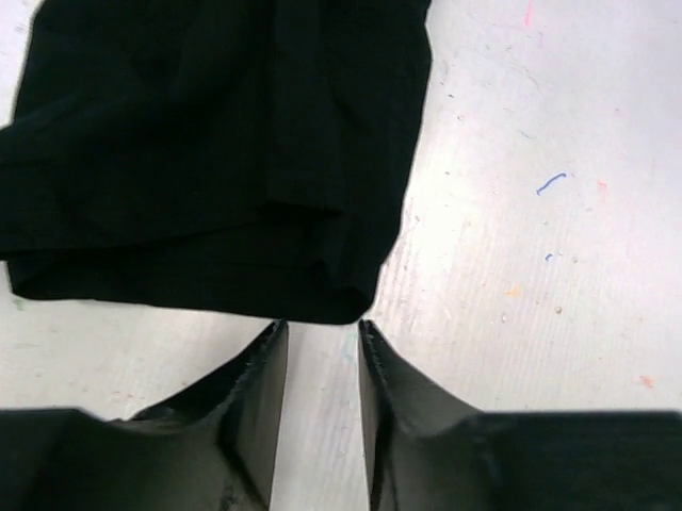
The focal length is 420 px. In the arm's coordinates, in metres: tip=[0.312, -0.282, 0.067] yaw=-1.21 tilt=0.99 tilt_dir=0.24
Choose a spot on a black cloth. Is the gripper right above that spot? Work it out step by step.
Black cloth: at (207, 153)
Where the gripper would land: (310, 324)
Error right in the image ≈ -0.049 m
Error up in the image ≈ 0.079 m
Image right, in the arm's axes = (cos(yaw), sin(yaw)) = (cos(-1.21), sin(-1.21)) = (0.353, -0.936)
Image up, in the arm's axes = (-sin(yaw), cos(yaw)) = (0.936, 0.353)
Move = error right * image right + error up * image up = -0.049 * (0.353, -0.936) + 0.079 * (0.936, 0.353) = (0.057, 0.074) m
New position = tip + move = (0.312, -0.282) + (0.057, 0.074) = (0.369, -0.208) m
Distance to move = sqrt(0.057^2 + 0.074^2) = 0.093 m
Lined up (within 0.02 m)? 0.093 >= 0.02, so no
